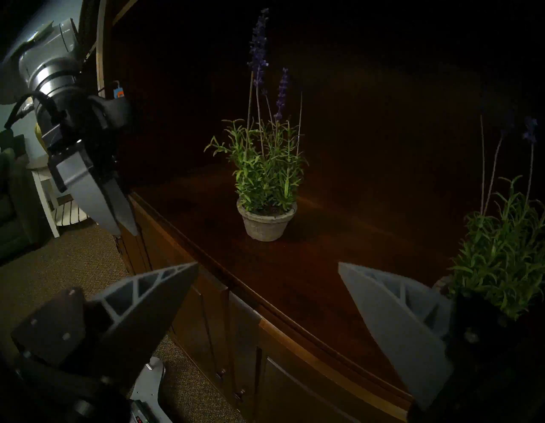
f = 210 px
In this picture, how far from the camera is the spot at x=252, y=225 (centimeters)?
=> 32.9
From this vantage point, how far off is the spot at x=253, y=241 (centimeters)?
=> 34.8
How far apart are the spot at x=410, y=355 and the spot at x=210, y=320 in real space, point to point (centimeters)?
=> 36.3
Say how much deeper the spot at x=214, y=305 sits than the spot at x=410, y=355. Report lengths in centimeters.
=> 25.5
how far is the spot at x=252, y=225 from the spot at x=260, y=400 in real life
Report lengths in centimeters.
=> 35.4
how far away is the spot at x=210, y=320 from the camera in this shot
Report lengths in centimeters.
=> 35.2
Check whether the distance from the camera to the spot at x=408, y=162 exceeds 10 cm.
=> Yes
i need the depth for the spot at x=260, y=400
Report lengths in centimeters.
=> 35.7
